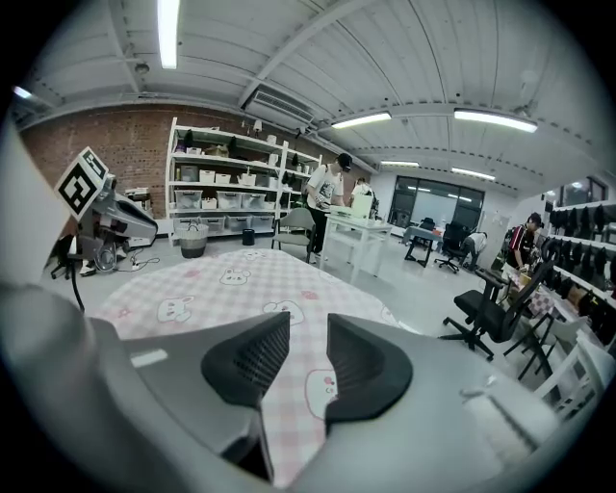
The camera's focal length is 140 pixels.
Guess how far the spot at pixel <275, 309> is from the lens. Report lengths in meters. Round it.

0.29 m

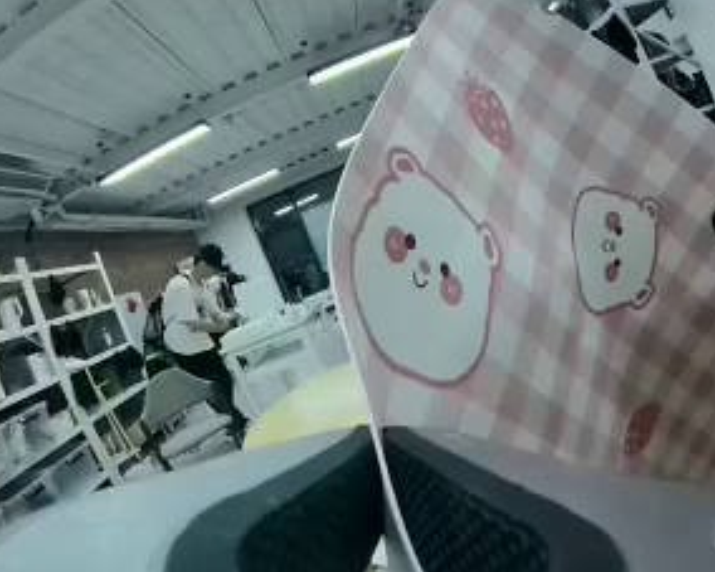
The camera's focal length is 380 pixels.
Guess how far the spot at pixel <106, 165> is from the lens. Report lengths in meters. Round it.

3.09 m

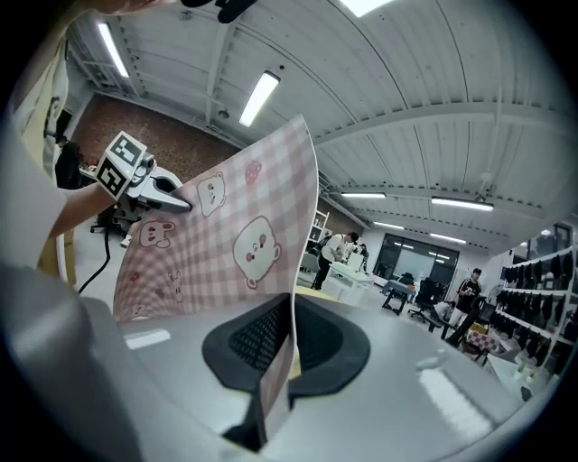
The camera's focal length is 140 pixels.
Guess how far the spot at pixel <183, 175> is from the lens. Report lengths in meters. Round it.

2.56 m

